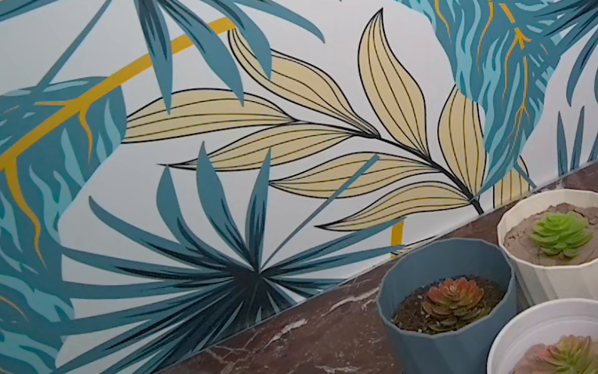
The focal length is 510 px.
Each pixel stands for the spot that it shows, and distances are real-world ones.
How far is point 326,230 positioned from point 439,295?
0.958ft

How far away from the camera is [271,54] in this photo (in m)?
0.693

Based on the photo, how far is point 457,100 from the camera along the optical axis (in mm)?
760

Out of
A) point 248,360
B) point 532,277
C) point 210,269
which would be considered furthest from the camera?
point 210,269

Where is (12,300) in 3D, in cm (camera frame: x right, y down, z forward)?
(-30.8, 11.1, 74.0)

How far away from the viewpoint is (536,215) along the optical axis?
21.47 inches

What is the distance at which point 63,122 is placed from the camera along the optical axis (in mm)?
683

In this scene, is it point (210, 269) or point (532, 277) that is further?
point (210, 269)

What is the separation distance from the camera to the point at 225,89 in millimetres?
698

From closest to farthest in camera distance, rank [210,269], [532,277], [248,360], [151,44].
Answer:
1. [532,277]
2. [151,44]
3. [248,360]
4. [210,269]

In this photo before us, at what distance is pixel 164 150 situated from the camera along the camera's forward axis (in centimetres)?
71.1

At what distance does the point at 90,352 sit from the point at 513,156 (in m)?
0.642

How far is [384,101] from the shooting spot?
2.424 feet

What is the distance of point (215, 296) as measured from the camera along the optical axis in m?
0.786

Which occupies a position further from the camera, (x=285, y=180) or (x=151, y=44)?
(x=285, y=180)

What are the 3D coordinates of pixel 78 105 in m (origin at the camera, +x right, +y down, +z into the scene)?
(-0.237, -0.095, 0.679)

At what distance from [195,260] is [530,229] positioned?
1.454 ft

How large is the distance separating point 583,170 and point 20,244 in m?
0.790

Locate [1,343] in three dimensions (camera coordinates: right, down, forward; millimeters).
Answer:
(-321, 158, 754)

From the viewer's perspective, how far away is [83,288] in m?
0.750

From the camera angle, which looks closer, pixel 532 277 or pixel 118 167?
pixel 532 277

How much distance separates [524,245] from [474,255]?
0.055 m

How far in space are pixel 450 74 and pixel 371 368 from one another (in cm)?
39.9
